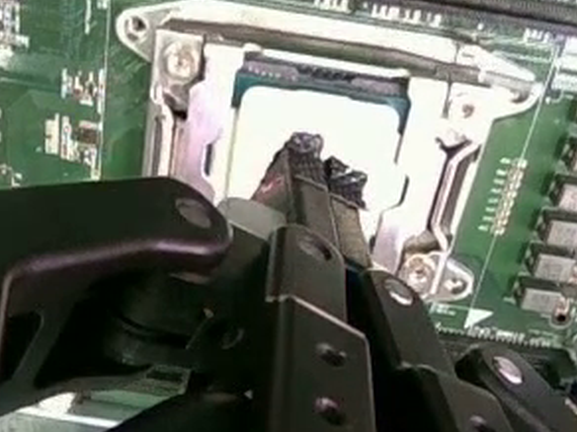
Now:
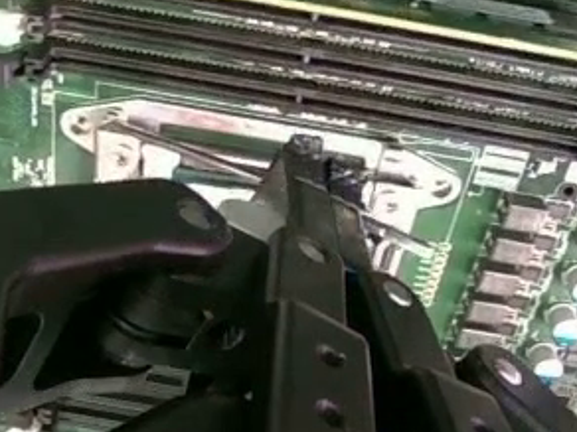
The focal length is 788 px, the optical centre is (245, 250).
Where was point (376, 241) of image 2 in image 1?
[450, 155]
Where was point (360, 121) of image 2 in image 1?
[436, 14]
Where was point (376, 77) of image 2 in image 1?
out of view
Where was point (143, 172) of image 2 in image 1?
[203, 76]
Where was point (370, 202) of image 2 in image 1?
[444, 111]
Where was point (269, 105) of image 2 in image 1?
out of view
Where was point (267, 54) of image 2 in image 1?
out of view
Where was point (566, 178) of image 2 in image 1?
out of view
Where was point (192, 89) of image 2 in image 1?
out of view
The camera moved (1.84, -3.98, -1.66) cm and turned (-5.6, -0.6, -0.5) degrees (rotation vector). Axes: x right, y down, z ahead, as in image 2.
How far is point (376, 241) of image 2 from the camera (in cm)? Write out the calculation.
Match in image 1: (450, 155)
Lens distortion: small
With the camera's turn undone = (450, 155) rotated by (5.6, 0.6, 0.5) degrees = (464, 77)
Disparity in y = 77 - 241 = -164 px
Pixels from centre = 77 - 250 = -173 px
Depth = (focal length * move down - pixels from centre * move ahead) / disparity = (788 * (-3.98) - (-173) * (-1.66)) / (-164) = (-3136.24 - 287.18) / (-164) = -3423.42 / (-164) = 20.9 cm
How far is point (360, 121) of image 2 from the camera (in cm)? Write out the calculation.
Match in image 1: (436, 14)
Lens distortion: small
With the camera's turn undone = (436, 14) rotated by (5.6, 0.6, 0.5) degrees = (454, -72)
Disparity in y = -72 - 121 = -193 px
Pixels from centre = -72 - 250 = -322 px
Depth = (focal length * move down - pixels from centre * move ahead) / disparity = (788 * (-3.98) - (-322) * (-1.66)) / (-193) = (-3136.24 - 534.52) / (-193) = -3670.76 / (-193) = 19.0 cm
